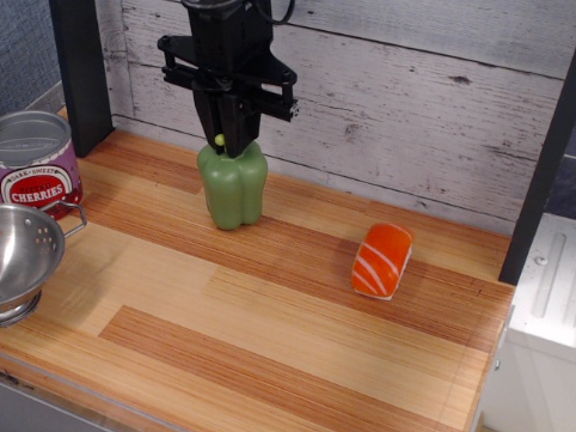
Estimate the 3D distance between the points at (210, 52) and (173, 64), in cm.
5.2
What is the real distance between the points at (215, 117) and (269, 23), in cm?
6.8
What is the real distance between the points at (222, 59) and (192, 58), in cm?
2.8
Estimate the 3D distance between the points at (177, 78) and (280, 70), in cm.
8.1
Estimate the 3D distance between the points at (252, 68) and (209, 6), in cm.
4.9
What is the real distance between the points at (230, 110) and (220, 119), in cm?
2.8
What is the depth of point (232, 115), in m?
0.45
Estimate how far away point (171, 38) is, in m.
0.47
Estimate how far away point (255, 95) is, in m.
0.45
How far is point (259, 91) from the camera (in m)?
0.45
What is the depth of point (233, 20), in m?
0.42
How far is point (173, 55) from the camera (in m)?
0.47
